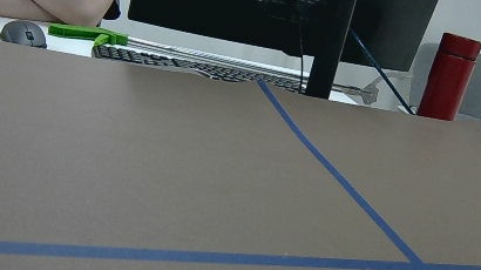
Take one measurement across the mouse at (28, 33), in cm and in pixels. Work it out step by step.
Physical size ~ 7.0 cm
Edge pixels: (3, 28), (44, 36)
Apparent size = sqrt((44 - 3)**2 + (36 - 28)**2) = 42 px
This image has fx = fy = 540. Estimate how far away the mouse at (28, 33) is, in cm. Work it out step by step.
Depth = focal length * physical size / apparent size = 540 * 7.0 / 42 = 90.0 cm
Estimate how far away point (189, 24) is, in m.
0.76
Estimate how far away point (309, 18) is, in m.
0.84
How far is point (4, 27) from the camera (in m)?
0.97
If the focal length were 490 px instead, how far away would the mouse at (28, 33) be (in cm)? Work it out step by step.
Depth = focal length * physical size / apparent size = 490 * 7.0 / 42 = 81.7 cm
